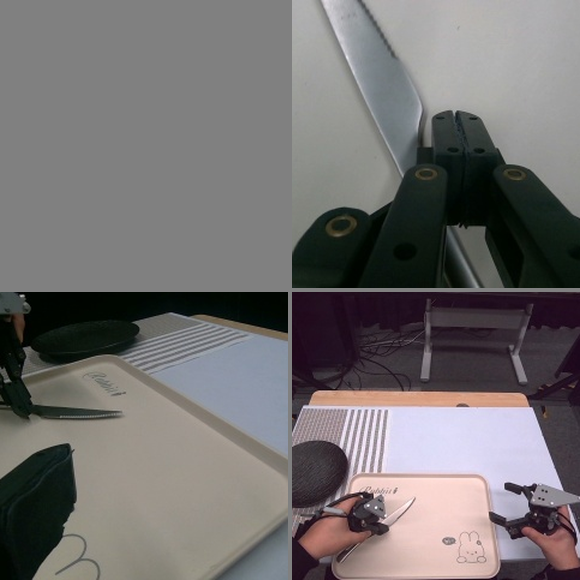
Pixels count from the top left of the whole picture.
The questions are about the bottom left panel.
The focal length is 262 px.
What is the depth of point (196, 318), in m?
0.637
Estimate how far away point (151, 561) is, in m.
0.164
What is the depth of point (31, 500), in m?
0.062
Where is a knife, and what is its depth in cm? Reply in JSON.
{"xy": [71, 413], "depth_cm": 30.7}
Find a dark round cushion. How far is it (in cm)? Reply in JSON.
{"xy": [86, 334], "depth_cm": 55.0}
